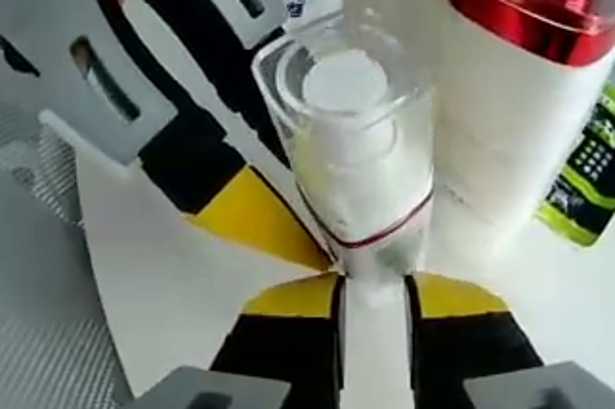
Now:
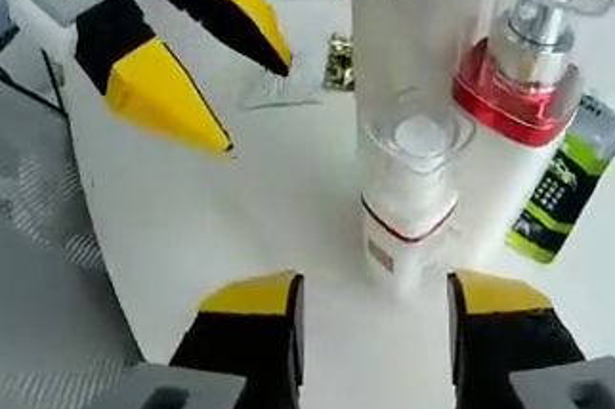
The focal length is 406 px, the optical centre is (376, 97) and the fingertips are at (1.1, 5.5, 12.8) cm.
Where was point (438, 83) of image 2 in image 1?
out of view
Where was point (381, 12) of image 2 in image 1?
out of view
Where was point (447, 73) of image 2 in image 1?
out of view
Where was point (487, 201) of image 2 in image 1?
[510, 149]
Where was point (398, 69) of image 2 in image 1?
out of view
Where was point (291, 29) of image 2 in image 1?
out of view
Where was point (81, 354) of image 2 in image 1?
[63, 316]
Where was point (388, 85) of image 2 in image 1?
out of view
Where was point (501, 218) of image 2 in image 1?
[536, 176]
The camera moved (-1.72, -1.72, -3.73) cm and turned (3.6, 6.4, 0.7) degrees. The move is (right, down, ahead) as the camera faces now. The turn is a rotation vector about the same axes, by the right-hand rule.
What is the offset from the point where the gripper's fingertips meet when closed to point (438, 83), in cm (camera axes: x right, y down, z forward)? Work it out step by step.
Match in image 1: out of view, so can't triangulate
Estimated depth ≈ 13.5 cm
Right of the camera = (x − centre x) × depth / focal length = (438 − 376) × 13.5 / 406 = 2.1 cm
Down from the camera = (y − centre y) × depth / focal length = (83 − 97) × 13.5 / 406 = -0.5 cm
From the fingertips = (right, down, depth) − fingertips = (2.1, -0.5, 13.5) − (1.1, 5.5, 12.8) = (1.0, -6.0, 0.7) cm
Between the fingers? no
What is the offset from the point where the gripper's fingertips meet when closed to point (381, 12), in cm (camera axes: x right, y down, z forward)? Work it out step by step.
Match in image 1: out of view, so can't triangulate
Estimated depth ≈ 13.9 cm
Right of the camera = (x − centre x) × depth / focal length = (381 − 376) × 13.9 / 406 = 0.2 cm
Down from the camera = (y − centre y) × depth / focal length = (12 − 97) × 13.9 / 406 = -2.9 cm
From the fingertips = (right, down, depth) − fingertips = (0.2, -2.9, 13.9) − (1.1, 5.5, 12.8) = (-0.9, -8.4, 1.1) cm
Between the fingers? no
